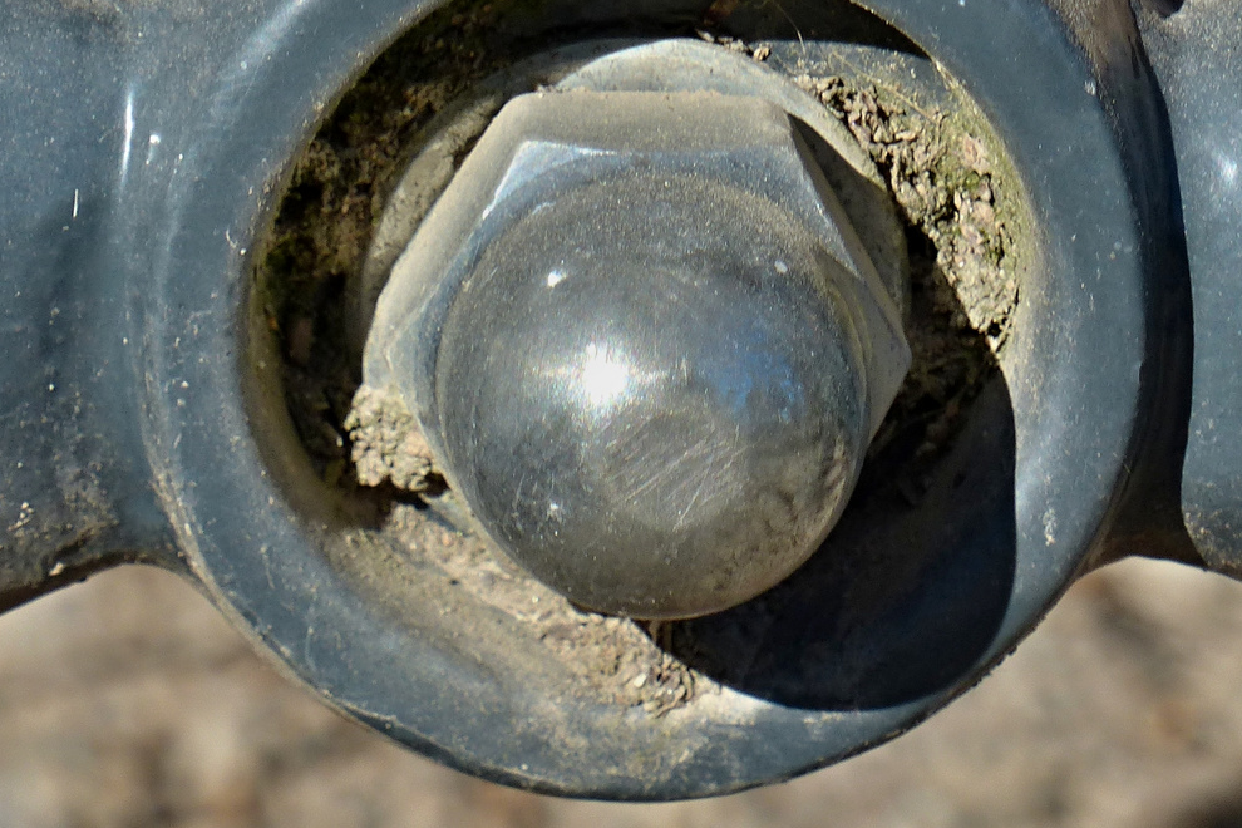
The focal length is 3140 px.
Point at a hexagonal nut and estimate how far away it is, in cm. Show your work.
Position in the image: (644, 348)
Opposite edges: (528, 95), (757, 591)
Size in the image = sqrt((757 - 528)^2 + (591 - 95)^2) = 546 px
True size: about 2.9 cm
Distance from the camera = focal length * true size / size in the image = 3140 * 2.9 / 546 = 16.7 cm
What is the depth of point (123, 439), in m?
0.183
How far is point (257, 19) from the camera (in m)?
0.173
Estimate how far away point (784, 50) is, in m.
0.183
